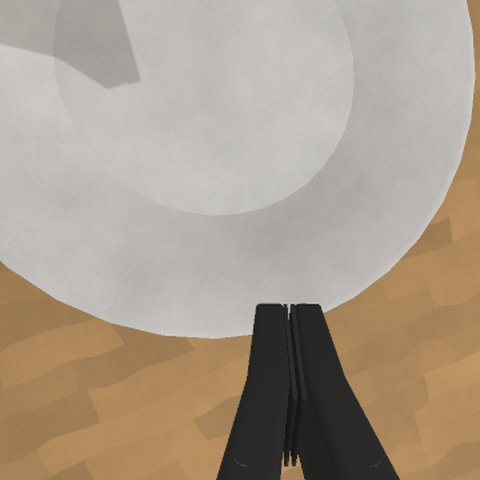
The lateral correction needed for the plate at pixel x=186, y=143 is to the left.
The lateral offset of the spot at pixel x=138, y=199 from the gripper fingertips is 0.054 metres left.
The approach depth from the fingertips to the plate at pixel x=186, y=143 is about 0.099 metres.
